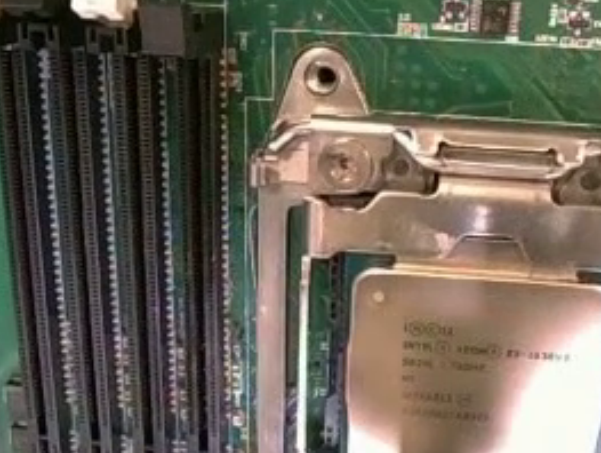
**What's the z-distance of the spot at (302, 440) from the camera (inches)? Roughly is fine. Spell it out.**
Six inches

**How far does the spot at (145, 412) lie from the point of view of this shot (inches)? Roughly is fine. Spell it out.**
Seven inches

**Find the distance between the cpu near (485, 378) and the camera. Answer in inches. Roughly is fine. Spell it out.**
Six inches

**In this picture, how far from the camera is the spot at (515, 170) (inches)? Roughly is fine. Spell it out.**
Five inches

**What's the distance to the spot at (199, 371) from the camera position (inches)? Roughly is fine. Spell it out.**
Six inches

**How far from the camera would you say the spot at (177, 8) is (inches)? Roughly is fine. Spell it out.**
Five inches

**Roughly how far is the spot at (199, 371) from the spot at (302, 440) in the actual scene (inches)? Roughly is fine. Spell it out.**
One inch

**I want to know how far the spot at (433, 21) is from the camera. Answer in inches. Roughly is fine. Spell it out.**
Six inches

